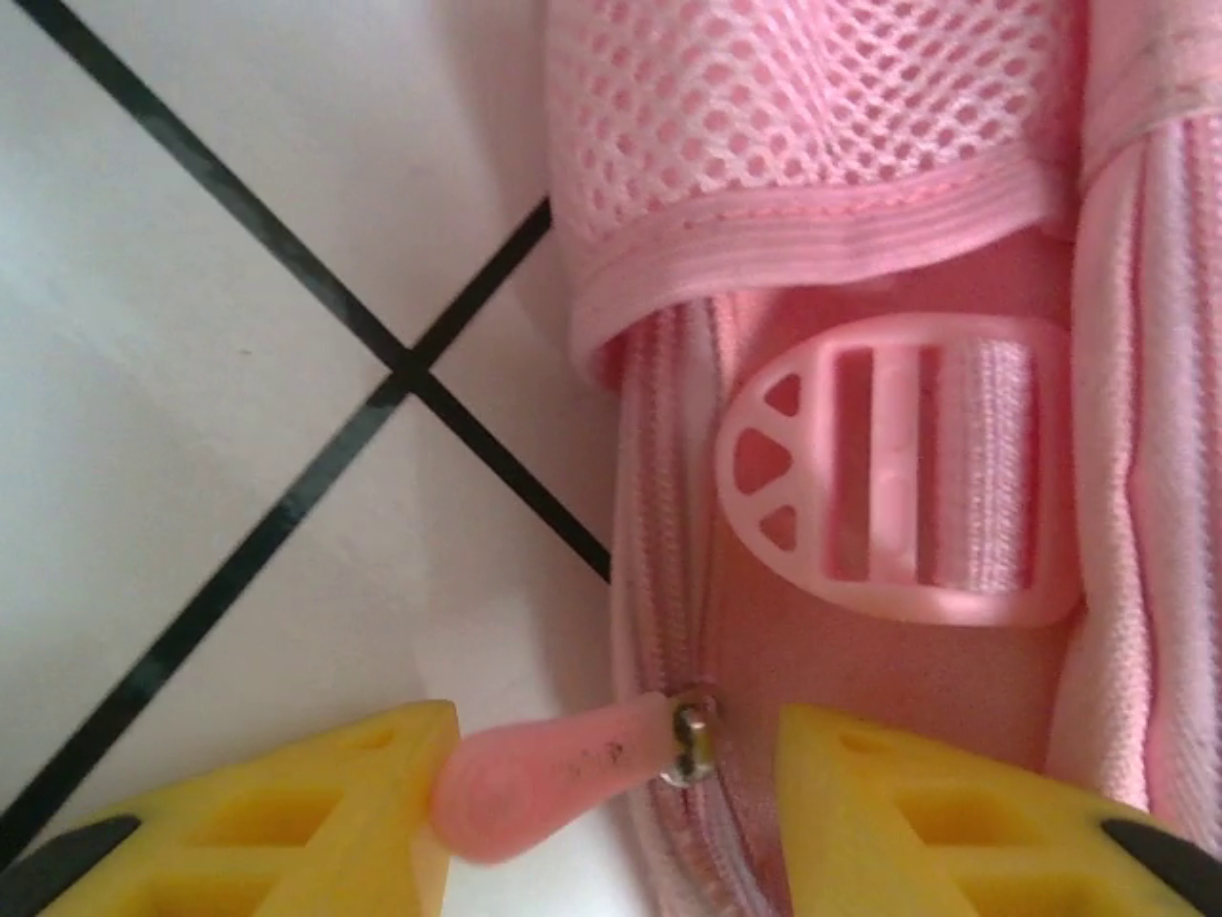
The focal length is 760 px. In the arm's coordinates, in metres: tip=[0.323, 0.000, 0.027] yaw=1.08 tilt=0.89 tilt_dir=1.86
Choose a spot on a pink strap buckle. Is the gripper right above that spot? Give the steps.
Pink strap buckle: pixel (900, 469)
Where the gripper would land: (618, 738)
Gap right in the picture ≈ 0.021 m
Gap up in the picture ≈ 0.033 m
Picture right, in the arm's axes = (cos(yaw), sin(yaw)) = (cos(1.08), sin(1.08)) = (0.471, 0.882)
Picture up, in the arm's axes = (-sin(yaw), cos(yaw)) = (-0.882, 0.471)
Move = gap right · picture right + gap up · picture up = 0.021 · (0.471, 0.882) + 0.033 · (-0.882, 0.471) = (-0.019, 0.034) m
Goal = tip + move = (0.323, 0.000) + (-0.019, 0.034) = (0.304, 0.034) m
Length of the move = √((-0.019)² + 0.034²) = 0.039 m
Lined up (within 0.02 m)? 0.039 ≥ 0.02, so no
